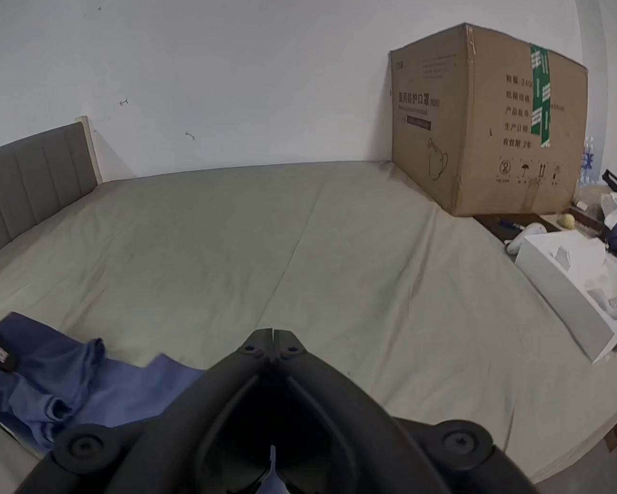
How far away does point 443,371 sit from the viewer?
0.976 ft

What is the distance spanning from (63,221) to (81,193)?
39.1 cm

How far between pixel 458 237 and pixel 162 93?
4.192 ft

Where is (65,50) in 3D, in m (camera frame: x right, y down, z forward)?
(-1.251, -1.018, 0.752)

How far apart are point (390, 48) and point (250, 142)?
29.96 inches

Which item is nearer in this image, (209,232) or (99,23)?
(209,232)

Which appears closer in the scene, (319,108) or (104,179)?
(319,108)

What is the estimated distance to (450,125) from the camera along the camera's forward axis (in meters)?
0.621

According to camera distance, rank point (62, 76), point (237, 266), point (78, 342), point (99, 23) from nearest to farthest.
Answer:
point (78, 342), point (237, 266), point (99, 23), point (62, 76)

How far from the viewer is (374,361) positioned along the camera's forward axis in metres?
0.321

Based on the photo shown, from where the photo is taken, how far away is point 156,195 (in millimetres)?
874

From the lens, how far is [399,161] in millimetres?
1090

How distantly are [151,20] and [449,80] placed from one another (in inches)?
48.68

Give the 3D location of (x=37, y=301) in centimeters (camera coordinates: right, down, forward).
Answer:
(-54.4, 13.4, 35.9)

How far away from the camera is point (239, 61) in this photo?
94.1 centimetres

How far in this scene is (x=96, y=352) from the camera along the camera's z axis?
0.286 meters

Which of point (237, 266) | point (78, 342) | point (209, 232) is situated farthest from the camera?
point (209, 232)

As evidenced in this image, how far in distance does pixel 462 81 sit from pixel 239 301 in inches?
27.19

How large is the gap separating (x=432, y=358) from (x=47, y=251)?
92.8 centimetres

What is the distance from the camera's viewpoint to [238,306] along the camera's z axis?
1.339 ft

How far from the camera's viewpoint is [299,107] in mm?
1065

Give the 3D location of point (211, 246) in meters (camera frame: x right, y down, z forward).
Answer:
(-0.209, 0.002, 0.561)
